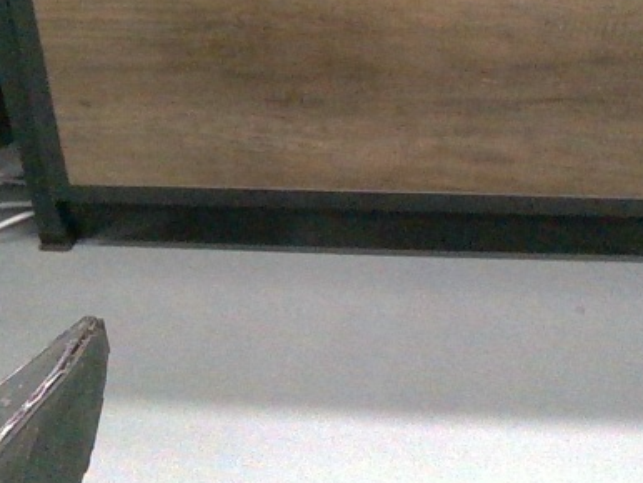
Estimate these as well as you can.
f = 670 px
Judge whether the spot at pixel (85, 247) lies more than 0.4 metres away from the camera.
Yes.
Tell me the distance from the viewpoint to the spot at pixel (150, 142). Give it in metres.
0.873 metres.
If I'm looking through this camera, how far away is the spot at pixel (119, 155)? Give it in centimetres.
88.9 centimetres.
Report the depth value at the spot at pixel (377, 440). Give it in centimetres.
72.7 centimetres.
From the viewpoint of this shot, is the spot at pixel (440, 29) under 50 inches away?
Yes.
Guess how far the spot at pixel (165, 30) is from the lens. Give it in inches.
30.7 inches.
